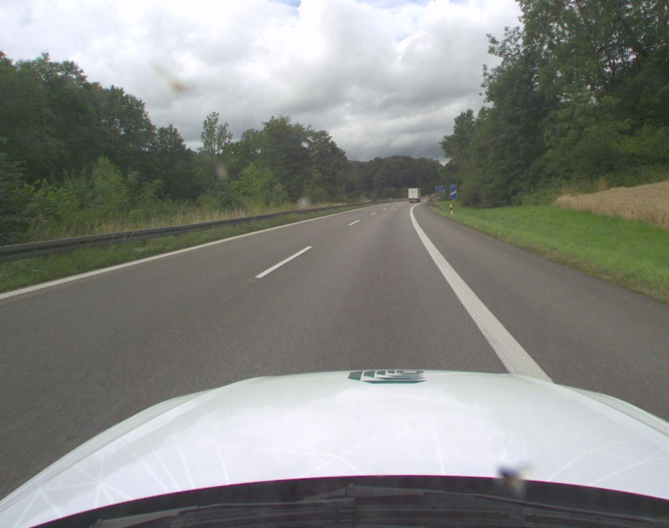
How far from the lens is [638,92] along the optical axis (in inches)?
1075

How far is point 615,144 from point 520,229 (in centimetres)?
1476

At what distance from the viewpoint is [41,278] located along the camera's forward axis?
9.79 metres

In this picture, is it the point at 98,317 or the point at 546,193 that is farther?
the point at 546,193

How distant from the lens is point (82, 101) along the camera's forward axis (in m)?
57.0

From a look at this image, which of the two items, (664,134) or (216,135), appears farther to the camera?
(216,135)

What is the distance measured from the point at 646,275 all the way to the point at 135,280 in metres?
9.46

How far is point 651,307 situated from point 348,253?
8.21m

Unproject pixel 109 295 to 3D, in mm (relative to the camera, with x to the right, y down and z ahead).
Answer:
(-3650, 460, 8160)

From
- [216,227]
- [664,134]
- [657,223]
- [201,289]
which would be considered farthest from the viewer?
[664,134]

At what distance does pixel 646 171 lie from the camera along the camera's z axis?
2507 cm

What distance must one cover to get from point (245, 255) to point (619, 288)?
917 centimetres

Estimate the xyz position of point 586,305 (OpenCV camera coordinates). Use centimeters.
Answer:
(348, 56, 619)

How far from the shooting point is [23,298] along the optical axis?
8.22 meters

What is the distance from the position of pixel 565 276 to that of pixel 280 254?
24.5 ft

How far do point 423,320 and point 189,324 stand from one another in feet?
9.44

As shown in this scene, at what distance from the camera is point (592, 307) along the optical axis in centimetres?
604

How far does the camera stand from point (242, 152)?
79.1 metres

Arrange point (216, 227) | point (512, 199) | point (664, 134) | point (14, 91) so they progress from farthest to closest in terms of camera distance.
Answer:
point (512, 199), point (14, 91), point (664, 134), point (216, 227)

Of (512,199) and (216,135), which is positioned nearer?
(512,199)

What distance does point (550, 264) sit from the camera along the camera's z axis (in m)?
9.84

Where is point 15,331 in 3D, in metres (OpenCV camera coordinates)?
(-3.75, 0.74, 6.08)

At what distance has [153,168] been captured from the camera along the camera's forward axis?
6729cm
